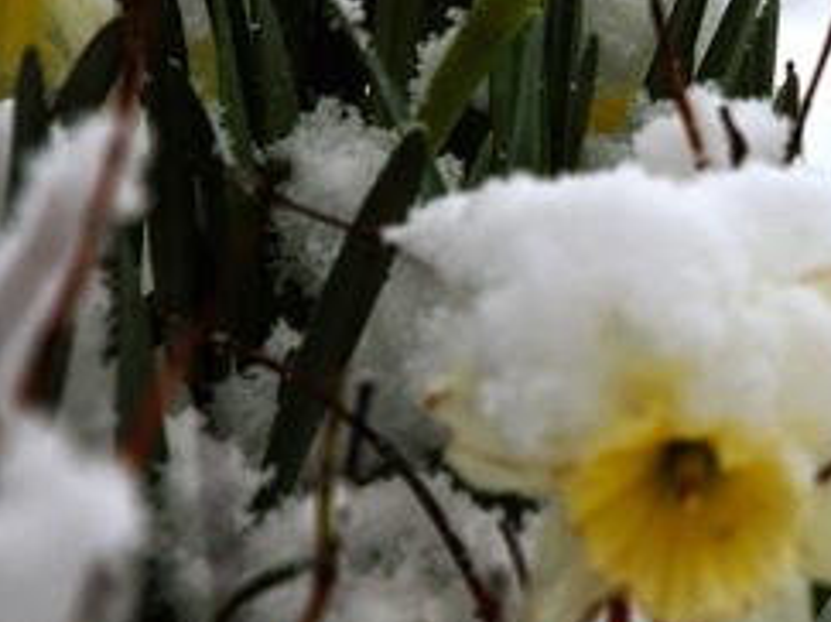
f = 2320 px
The distance between the lens and the yellow flower center at <689, 521> is 14.1 inches.
In camera coordinates, the white flower petal at <555, 592> has a depth of 14.3 inches.
The snow-covered flower at <685, 401> appears at a camera distance of 13.5 inches.
Straight-line distance, the yellow flower center at <689, 521> to the snow-covered flower at <685, 401>: 1.1 inches.
distance from the white flower petal at <555, 592> to the surface at <829, 531> is roughly 1.7 inches
